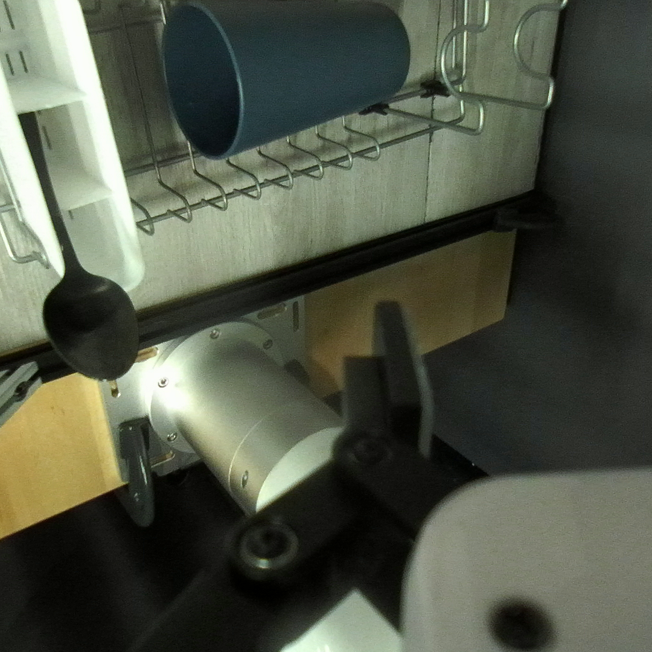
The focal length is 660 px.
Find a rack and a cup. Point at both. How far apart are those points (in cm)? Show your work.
Rack: at (299, 154), depth ≈ 51.4 cm
Cup: at (289, 68), depth ≈ 37.6 cm
Gap across the image ≈ 1.4 cm
Depth gap = 51.4 - 37.6 = 13.8 cm
Distance = sqrt(gap across the image^2 + depth gap^2) = sqrt(1.4^2 + 13.8^2) = 13.9 cm
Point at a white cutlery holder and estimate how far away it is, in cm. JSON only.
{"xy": [52, 135], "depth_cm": 35.4}
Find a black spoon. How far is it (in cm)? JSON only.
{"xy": [88, 322], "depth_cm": 29.8}
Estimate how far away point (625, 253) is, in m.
0.68
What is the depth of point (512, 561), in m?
0.07
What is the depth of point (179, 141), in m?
0.45
